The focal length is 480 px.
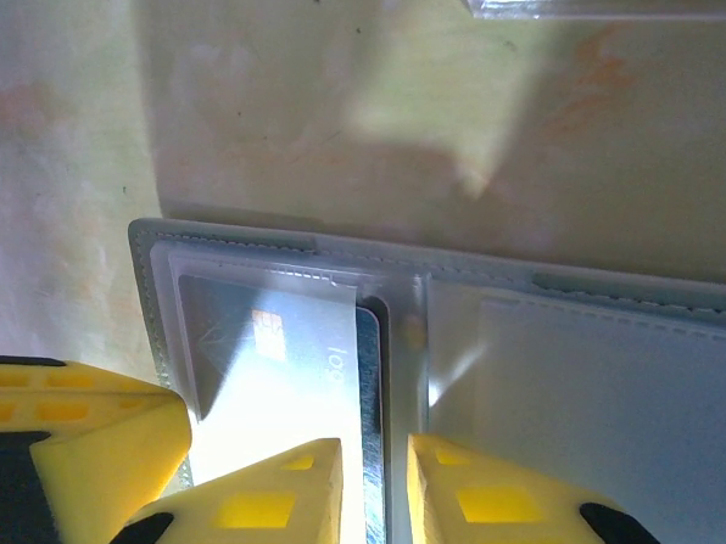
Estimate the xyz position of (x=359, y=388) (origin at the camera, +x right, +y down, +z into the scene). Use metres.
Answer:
(-0.001, 0.024, 0.097)

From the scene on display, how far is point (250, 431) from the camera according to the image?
4.82 inches

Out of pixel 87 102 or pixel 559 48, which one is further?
pixel 87 102

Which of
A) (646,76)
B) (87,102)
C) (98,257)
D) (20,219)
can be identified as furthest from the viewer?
(20,219)

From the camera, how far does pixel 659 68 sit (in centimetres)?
6.0

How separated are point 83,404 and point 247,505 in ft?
0.197

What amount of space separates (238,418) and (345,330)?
4.9 centimetres

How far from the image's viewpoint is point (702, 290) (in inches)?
2.54

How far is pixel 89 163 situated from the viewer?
0.136 meters

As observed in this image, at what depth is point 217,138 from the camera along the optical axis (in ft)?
0.347

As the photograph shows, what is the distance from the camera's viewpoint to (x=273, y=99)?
0.094 metres

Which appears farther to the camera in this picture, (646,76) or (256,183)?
(256,183)

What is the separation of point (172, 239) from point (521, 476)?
0.319 feet

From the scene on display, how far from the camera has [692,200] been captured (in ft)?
0.204

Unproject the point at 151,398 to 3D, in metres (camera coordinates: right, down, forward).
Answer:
(-0.053, 0.032, 0.119)

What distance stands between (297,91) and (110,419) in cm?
8.1

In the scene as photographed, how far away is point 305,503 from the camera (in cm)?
6.6

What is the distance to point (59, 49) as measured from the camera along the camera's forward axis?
0.128 m

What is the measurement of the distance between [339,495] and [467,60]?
7.6cm

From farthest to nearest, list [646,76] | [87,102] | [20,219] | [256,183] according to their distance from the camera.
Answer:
1. [20,219]
2. [87,102]
3. [256,183]
4. [646,76]

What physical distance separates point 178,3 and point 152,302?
0.073 m

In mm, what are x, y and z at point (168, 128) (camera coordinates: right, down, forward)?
(-47, -35, 114)

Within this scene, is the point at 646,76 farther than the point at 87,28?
No
